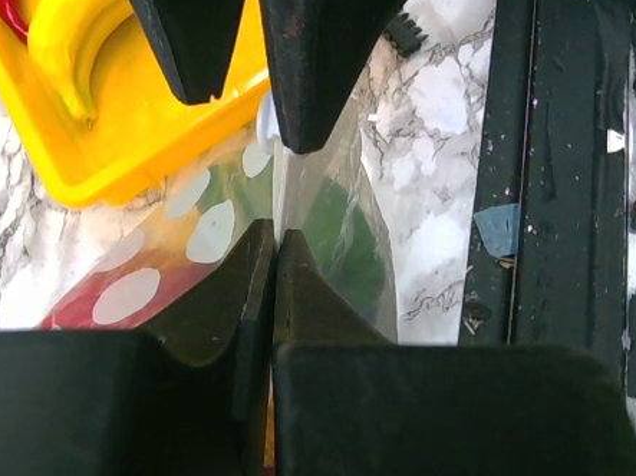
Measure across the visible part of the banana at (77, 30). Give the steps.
Real span ≈ 4.9 cm
Edges: (34, 15), (103, 40)
Span in the image = √((103 - 34)² + (40 - 15)²) = 73 px
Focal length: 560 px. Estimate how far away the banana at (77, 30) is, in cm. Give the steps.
Distance from the camera = focal length · real span / span in the image = 560 · 4.9 / 73 = 37.6 cm
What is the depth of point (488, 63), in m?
0.390
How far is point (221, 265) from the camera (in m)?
0.114
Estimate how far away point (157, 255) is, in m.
0.229
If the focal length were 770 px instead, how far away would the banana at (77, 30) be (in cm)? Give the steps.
Distance from the camera = focal length · real span / span in the image = 770 · 4.9 / 73 = 51.7 cm
